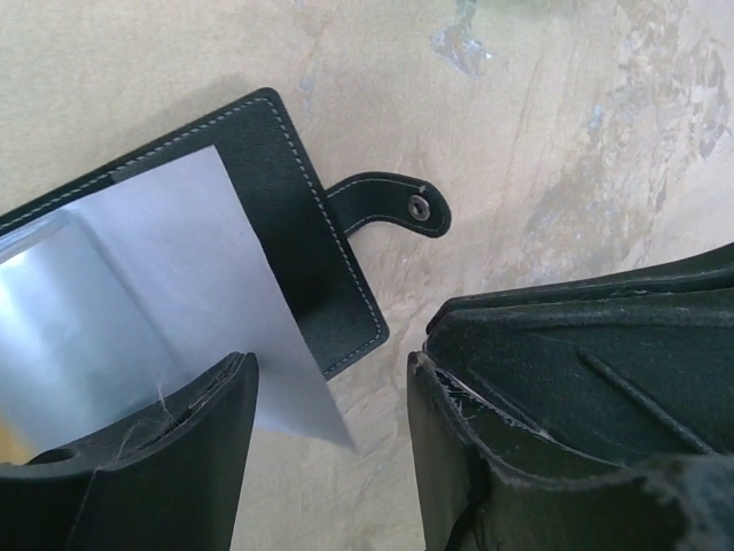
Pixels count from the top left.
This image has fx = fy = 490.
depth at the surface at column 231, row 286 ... 0.131 meters.
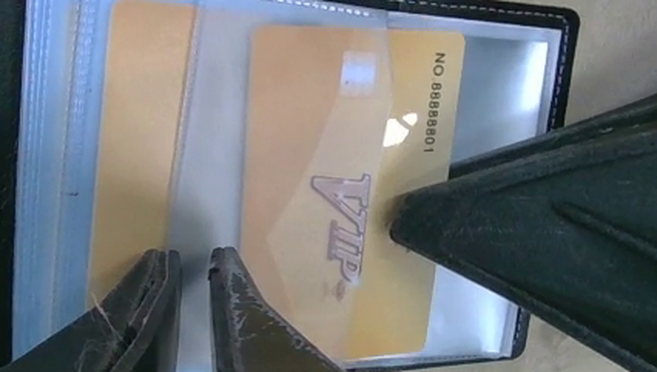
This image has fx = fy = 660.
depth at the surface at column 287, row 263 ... 0.162 meters.
